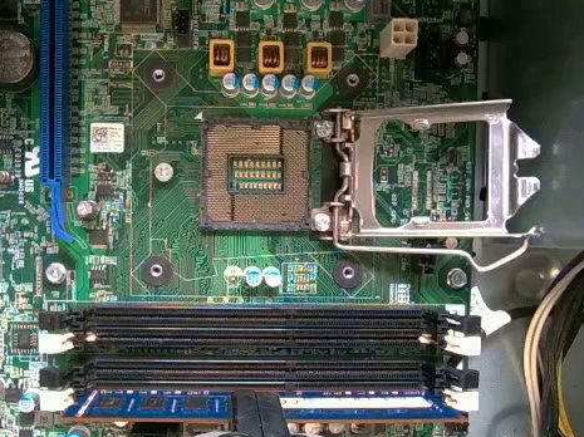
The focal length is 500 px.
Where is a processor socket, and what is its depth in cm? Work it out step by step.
Location: (251, 173)
Edge pixels: (254, 228), (256, 120)
Size in the image = √((256 - 254)² + (228 - 120)²) = 108 px
Real size ≈ 4.2 cm
Depth = focal length × real size / size in the image = 500 × 4.2 / 108 = 19.4 cm
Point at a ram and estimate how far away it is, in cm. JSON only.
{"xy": [158, 404], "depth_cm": 17.7}
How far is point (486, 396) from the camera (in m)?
0.210
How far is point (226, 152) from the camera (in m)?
0.193
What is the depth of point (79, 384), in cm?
18.2
